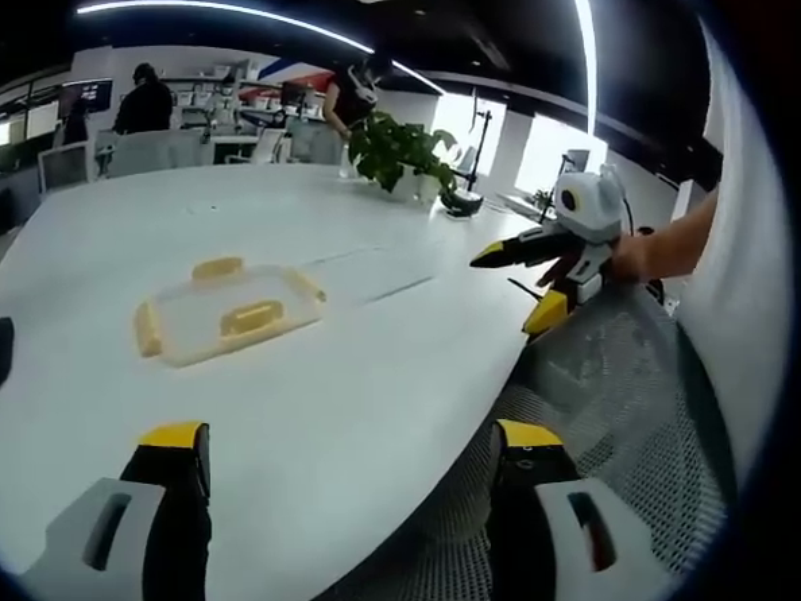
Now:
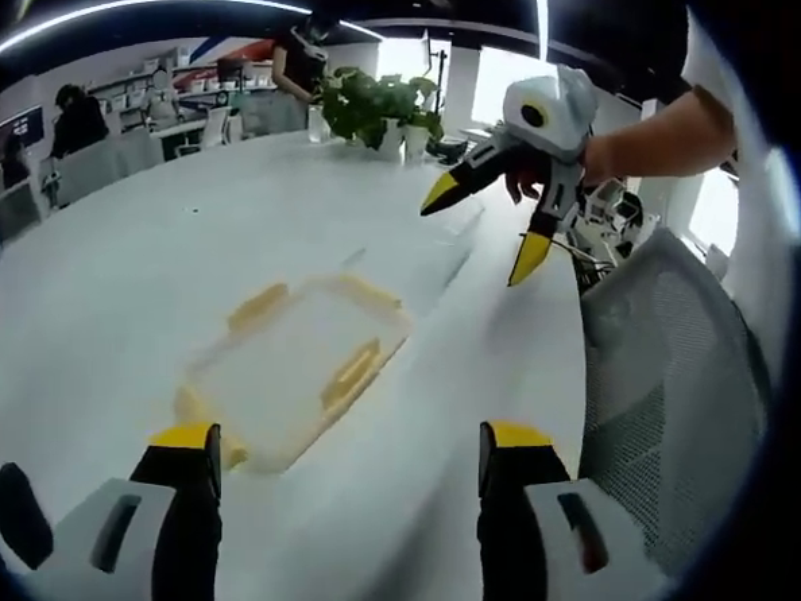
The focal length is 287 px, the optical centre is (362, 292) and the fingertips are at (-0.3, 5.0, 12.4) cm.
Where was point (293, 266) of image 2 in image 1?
[263, 257]
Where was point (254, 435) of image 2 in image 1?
[174, 344]
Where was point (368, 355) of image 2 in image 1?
[268, 309]
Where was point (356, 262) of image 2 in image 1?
[312, 266]
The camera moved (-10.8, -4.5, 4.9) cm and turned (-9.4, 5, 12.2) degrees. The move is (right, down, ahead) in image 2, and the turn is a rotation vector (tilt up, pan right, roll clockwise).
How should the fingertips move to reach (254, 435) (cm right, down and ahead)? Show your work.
Match in image 1: (174, 344)
Lens distortion: too large to triangulate
Depth by eye ≈ 15.9 cm
Right of the camera ≈ -7.0 cm
Down from the camera ≈ 9.3 cm
From the fingertips = (right, down, depth) - fingertips = (-7.0, 9.3, 15.9) - (-0.3, 5.0, 12.4) = (-6.7, 4.3, 3.5) cm
Would the fingertips close on that exact spot? no
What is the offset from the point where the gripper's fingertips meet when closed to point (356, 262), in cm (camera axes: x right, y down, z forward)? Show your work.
Match in image 1: (312, 266)
Lens distortion: small
Without the rotation = (312, 266) rotated by (9.4, -5, -12.2) degrees = (274, 231)
Shift in x = 274 - 356 = -82 px
Pixels from centre = 274 - 362 = -88 px
Depth = (focal length * move right - pixels from centre * move ahead) / shift = (287 * (-10.8) - (-88) * 4.9) / (-82) = (-3099.6 - (-431.2)) / (-82) = -2668.4 / (-82) = 32.5 cm
Right of the camera = (x - centre x) * depth / focal length = (356 - 362) * 32.5 / 287 = -0.7 cm
Down from the camera = (y - centre y) * depth / focal length = (262 - 292) * 32.5 / 287 = -3.4 cm
From the fingertips = (right, down, depth) - fingertips = (-0.7, -3.4, 32.5) - (-0.3, 5.0, 12.4) = (-0.4, -8.4, 20.1) cm
Would the fingertips close on that exact spot? no
